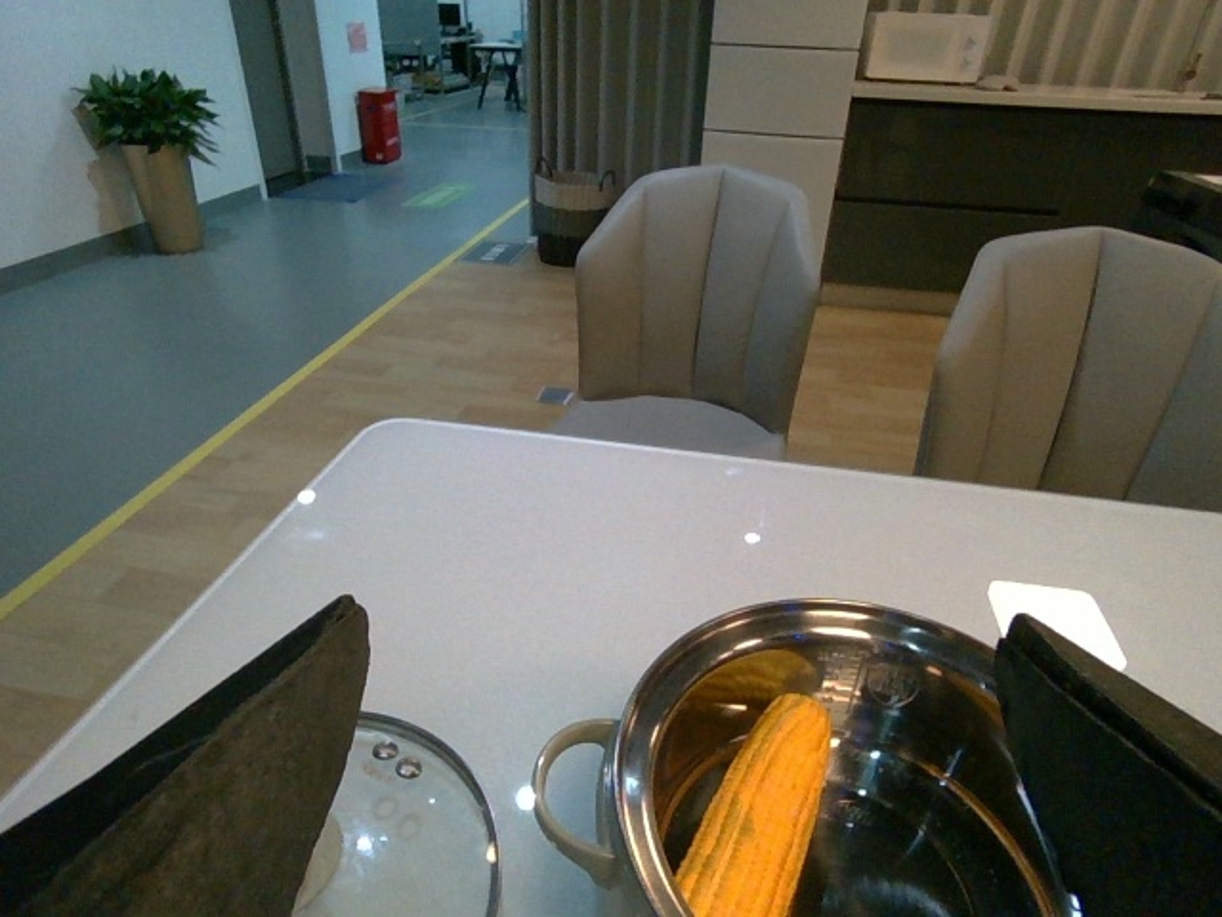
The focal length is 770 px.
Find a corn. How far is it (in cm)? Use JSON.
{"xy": [762, 805], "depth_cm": 33.5}
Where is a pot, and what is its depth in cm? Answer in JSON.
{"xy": [650, 734], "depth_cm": 35.6}
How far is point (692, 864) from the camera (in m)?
0.316
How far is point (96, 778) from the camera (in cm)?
6.7
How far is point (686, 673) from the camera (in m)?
0.383
